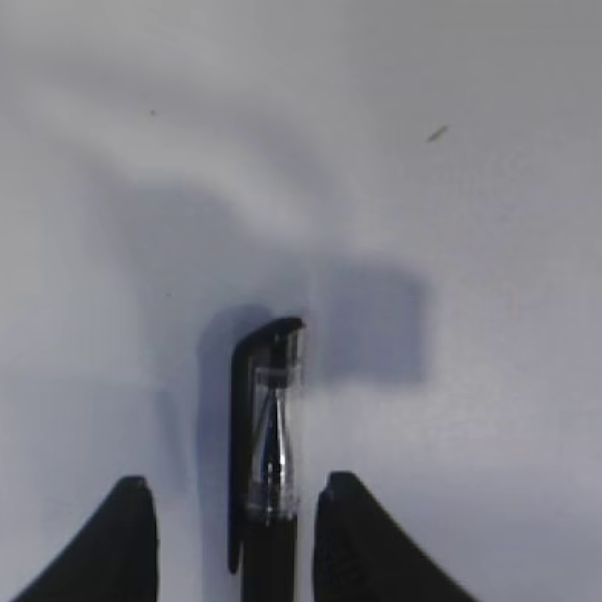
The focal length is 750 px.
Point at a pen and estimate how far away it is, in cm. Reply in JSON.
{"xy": [264, 498], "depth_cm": 14.3}
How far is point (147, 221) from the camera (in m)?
0.14
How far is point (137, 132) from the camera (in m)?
0.14
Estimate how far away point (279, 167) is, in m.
0.14
